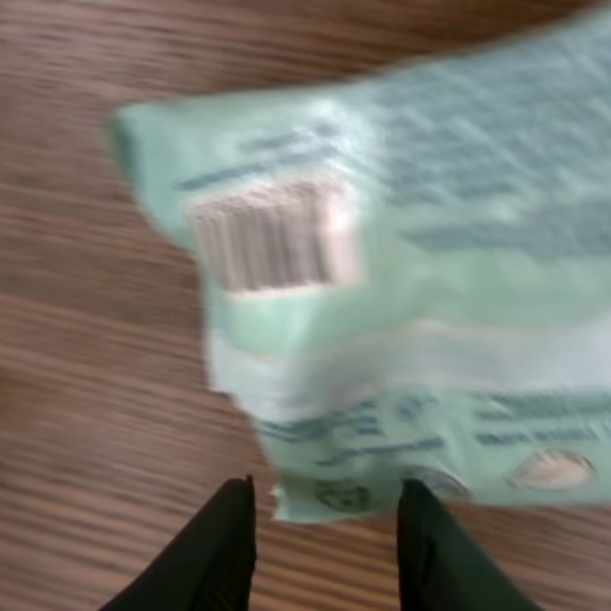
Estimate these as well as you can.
Prompt: How should I move, left or right, to get my gripper in line with the crinkled mint-green packet at x=528, y=236? Reply in plain English.
Response: The lateral correction needed for the crinkled mint-green packet at x=528, y=236 is to the right.

Prompt: Would the gripper still be short of the crinkled mint-green packet at x=528, y=236 after advancing 2.8 cm in the direction it points?
Response: no

Prompt: Up or down from the gripper's aim in the wrist cam: how far to the crinkled mint-green packet at x=528, y=236 in centimetres? Reply in plain English.
Response: The up/down offset of the crinkled mint-green packet at x=528, y=236 from the tool axis, in the tool frame, is 4.4 cm up.

